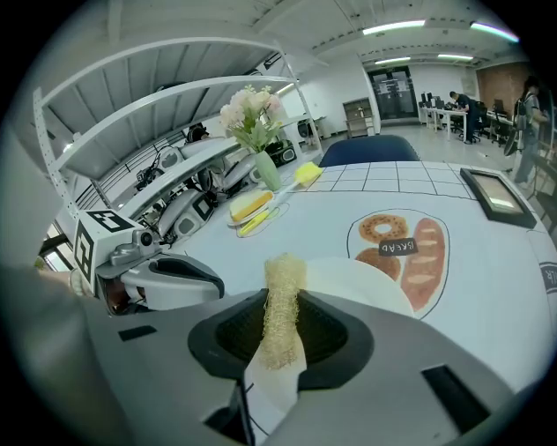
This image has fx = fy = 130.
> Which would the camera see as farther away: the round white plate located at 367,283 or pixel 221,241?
pixel 221,241
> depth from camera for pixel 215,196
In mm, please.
1103
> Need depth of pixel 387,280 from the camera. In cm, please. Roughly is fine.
9
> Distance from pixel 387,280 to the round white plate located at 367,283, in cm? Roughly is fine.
2
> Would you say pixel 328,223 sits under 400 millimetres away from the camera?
yes
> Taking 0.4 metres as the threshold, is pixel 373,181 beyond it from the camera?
no
